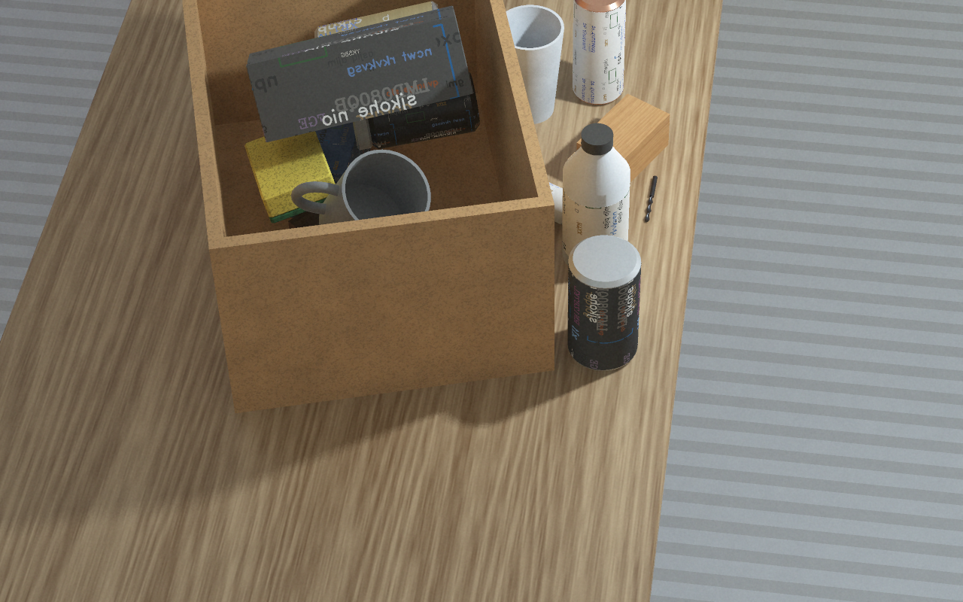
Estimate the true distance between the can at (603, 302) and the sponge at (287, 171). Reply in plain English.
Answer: I'd say 33 centimeters.
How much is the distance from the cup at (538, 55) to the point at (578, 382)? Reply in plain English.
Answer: The distance is about 36 centimeters.
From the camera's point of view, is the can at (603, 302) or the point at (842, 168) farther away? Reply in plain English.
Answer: My answer is the point at (842, 168).
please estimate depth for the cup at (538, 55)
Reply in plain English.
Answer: Depth: 231 centimeters.
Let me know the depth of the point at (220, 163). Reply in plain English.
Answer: About 235 centimeters.
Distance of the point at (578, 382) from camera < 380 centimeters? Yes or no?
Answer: yes
